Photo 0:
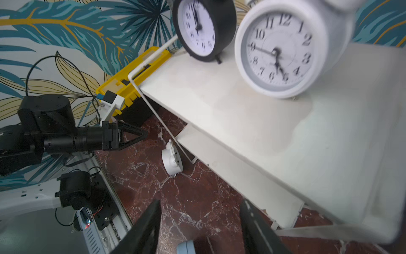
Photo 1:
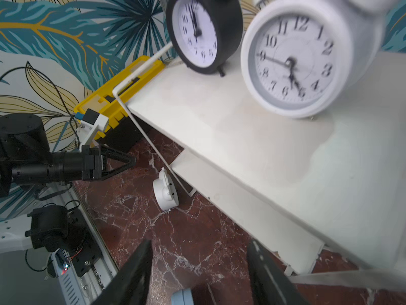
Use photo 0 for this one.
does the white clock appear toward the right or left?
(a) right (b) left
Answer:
(a)
